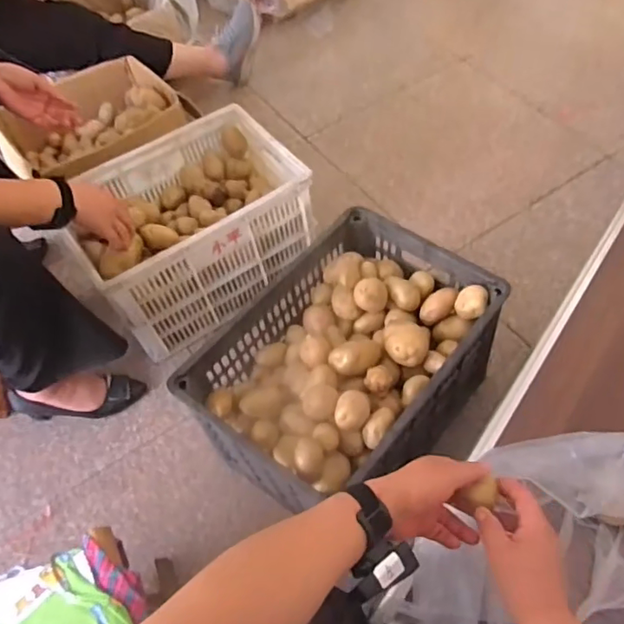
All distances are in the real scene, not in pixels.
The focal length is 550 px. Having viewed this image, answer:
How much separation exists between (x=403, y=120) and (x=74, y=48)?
880 mm

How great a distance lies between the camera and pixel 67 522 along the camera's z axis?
104.3 cm

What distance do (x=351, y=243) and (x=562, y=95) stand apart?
1025 mm

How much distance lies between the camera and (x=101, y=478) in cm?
108.7

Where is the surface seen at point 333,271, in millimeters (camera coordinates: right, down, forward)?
(44, -69, 1025)

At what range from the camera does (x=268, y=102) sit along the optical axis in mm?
1785

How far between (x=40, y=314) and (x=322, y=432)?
50.1 cm

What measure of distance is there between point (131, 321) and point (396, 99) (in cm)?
108.9

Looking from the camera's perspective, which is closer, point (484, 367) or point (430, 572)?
point (430, 572)

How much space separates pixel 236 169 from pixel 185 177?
113 millimetres

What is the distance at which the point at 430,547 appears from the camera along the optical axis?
61.5 cm

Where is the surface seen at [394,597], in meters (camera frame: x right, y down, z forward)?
(0.103, 0.356, 0.633)

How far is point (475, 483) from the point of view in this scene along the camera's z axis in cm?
55.1

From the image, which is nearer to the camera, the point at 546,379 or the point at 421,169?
the point at 546,379

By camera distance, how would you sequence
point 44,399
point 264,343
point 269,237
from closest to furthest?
point 264,343 → point 44,399 → point 269,237

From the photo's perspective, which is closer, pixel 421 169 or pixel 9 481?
pixel 9 481

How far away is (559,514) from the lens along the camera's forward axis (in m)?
0.648

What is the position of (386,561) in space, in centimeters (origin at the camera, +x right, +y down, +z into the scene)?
(7.0, 23.2, 47.8)

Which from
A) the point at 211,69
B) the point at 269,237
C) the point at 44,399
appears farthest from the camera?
the point at 211,69

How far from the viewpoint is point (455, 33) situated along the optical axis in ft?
6.851

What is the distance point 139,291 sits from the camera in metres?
1.105

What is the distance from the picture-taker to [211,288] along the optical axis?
1.214 meters

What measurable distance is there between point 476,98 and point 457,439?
3.676ft
